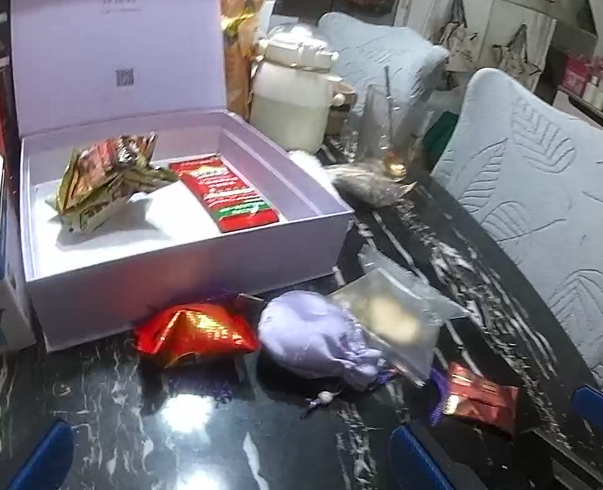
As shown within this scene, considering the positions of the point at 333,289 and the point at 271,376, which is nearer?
the point at 271,376

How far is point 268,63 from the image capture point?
404 millimetres

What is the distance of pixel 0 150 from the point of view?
0.232 metres

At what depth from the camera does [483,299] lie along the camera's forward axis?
0.342 meters

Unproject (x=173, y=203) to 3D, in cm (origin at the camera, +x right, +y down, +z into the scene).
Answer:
(-11.5, -4.0, 33.5)

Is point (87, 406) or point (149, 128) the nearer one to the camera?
point (87, 406)

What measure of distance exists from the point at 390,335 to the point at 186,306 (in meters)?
0.132

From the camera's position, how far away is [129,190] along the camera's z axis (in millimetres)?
299

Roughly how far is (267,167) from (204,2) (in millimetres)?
211

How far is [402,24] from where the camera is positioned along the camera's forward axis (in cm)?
176.9

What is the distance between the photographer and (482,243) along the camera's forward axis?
1.429ft

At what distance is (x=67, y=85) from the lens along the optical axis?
302 millimetres

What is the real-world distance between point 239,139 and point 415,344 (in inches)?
10.85

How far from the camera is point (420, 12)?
1.725m

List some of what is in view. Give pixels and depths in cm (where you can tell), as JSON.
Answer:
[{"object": "red sachet", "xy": [230, 193], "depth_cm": 34.9}, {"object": "crumpled wrapper", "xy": [104, 179], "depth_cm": 25.7}, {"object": "clear plastic bag", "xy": [392, 317]}, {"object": "open lilac box", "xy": [310, 235], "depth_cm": 26.8}, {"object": "dark red packet", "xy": [480, 396], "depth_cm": 23.3}, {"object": "lilac drawstring pouch", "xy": [317, 342], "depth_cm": 20.6}]

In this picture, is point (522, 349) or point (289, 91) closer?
point (522, 349)

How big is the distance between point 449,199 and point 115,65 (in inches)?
17.37

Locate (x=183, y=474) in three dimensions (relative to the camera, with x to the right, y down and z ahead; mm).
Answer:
(-56, 113, 158)
